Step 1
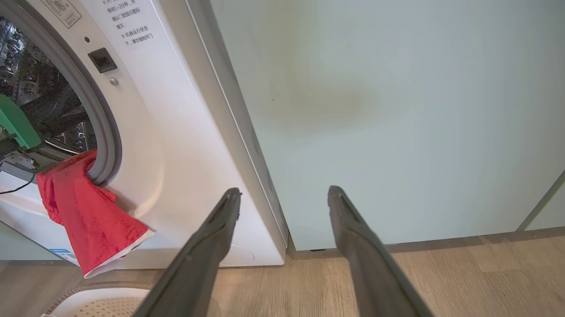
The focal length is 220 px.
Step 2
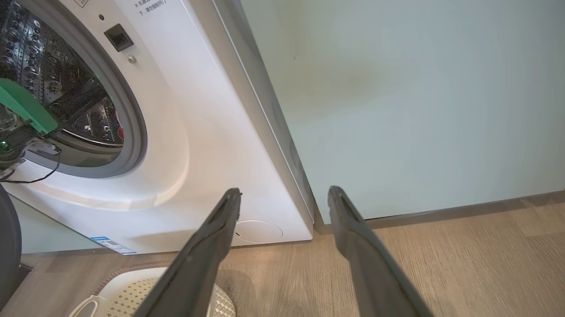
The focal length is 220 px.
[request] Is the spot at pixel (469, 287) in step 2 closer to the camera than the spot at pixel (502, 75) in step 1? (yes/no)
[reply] no
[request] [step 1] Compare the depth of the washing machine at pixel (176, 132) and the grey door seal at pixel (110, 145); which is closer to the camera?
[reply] the washing machine
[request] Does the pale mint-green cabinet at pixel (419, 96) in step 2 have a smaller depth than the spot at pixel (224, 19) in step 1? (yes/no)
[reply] no
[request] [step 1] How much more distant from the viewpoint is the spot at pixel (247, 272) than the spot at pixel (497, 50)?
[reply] about 33 cm
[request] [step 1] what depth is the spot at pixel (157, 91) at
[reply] about 22 cm
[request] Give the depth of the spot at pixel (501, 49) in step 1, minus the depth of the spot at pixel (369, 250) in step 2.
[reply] 12 cm
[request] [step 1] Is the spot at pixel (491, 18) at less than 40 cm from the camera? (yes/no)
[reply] yes
